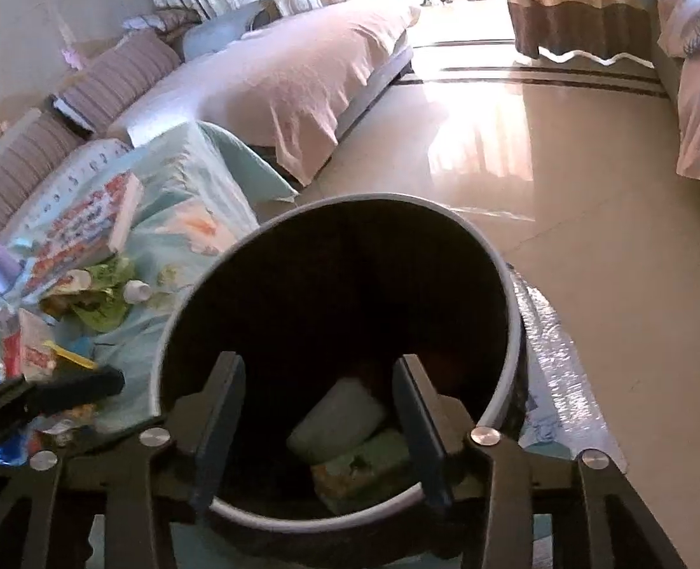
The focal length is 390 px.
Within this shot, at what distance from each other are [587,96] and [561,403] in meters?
1.20

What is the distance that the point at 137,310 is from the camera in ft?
0.93

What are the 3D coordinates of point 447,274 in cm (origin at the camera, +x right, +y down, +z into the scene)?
(5.8, -0.6, 22.8)

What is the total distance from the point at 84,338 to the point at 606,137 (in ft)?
4.18

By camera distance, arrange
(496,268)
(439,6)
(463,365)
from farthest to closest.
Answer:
(439,6)
(463,365)
(496,268)

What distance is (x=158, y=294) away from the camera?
0.940 ft

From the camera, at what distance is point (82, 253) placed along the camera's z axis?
340 millimetres

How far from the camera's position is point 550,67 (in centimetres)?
127.0

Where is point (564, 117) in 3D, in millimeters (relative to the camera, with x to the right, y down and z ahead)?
(699, -513, 1033)

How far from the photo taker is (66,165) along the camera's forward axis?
1.37 meters

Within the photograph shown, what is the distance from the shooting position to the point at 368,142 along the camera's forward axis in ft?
4.16

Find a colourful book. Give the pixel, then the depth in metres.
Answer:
[84, 219], 0.402 metres

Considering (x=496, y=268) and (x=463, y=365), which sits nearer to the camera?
(x=496, y=268)

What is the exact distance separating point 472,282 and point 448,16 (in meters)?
2.61

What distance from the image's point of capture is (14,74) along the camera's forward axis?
1375mm

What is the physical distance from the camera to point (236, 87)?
1016 mm

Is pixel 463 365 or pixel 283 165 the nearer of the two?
pixel 463 365

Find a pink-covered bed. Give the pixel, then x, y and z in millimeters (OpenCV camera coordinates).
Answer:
(294, 73), at (-153, -618, 1024)

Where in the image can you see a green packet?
(364, 461)

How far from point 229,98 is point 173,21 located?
1514 millimetres
